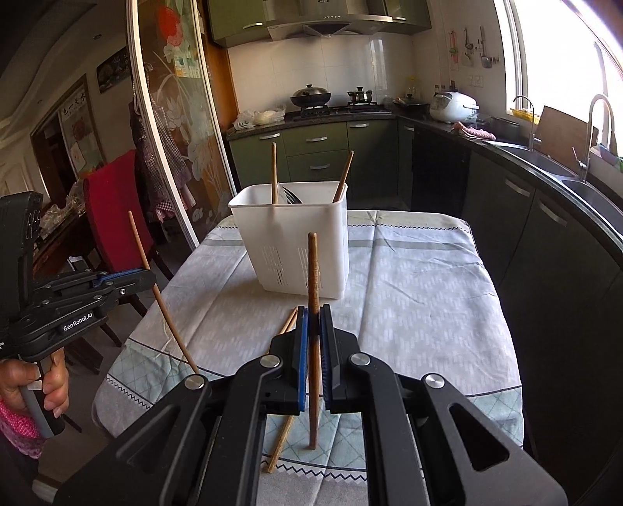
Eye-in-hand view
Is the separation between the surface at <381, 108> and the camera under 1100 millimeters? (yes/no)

No

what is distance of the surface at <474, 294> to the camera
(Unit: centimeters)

Roughly 30.6 centimeters

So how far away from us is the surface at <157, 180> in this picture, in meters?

Roughly 1.034 meters

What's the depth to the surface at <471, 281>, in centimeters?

Roughly 32.4 centimeters

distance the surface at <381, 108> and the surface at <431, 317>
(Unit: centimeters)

Roughly 190.3 centimeters

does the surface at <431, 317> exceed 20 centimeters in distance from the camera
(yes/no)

Yes

